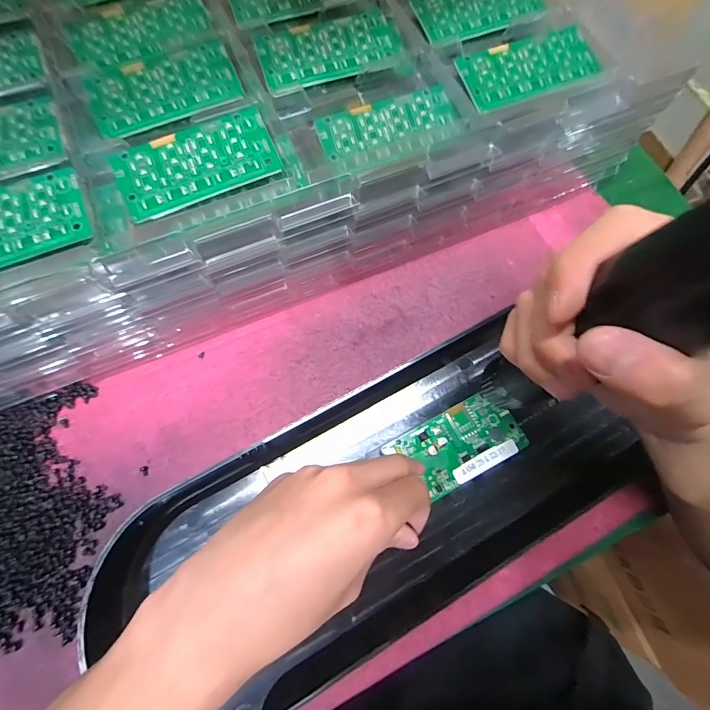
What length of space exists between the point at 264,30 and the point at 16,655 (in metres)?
0.435

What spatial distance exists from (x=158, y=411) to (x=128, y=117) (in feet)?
0.644

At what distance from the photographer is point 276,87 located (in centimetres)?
27.7

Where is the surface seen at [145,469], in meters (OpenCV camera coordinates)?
(-0.145, 0.080, 0.280)

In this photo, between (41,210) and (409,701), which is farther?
(409,701)

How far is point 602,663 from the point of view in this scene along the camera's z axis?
1.221 feet

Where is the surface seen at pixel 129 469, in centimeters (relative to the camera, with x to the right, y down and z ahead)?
(-15.5, 7.9, 27.9)

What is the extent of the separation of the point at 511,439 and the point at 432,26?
0.997ft

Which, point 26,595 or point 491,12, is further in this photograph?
point 491,12

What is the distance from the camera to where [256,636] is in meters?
0.160

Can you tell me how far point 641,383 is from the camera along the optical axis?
12.6 cm

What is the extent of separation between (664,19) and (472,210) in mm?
1456

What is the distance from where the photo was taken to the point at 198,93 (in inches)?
10.52

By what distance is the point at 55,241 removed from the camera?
0.229 meters

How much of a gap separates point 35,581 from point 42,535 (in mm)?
27

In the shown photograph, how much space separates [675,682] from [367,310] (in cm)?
84.8

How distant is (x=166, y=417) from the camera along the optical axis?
11.45 inches

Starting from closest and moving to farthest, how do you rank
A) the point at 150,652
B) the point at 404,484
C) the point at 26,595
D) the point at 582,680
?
the point at 150,652 < the point at 404,484 < the point at 26,595 < the point at 582,680

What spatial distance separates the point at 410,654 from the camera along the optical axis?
25.0 centimetres

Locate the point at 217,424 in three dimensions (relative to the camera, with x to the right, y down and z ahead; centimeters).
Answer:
(-9.8, 5.0, 28.9)

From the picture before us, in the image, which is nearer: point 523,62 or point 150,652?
point 150,652

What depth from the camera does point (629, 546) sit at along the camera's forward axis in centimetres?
65.7

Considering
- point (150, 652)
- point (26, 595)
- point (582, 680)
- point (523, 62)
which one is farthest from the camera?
point (582, 680)
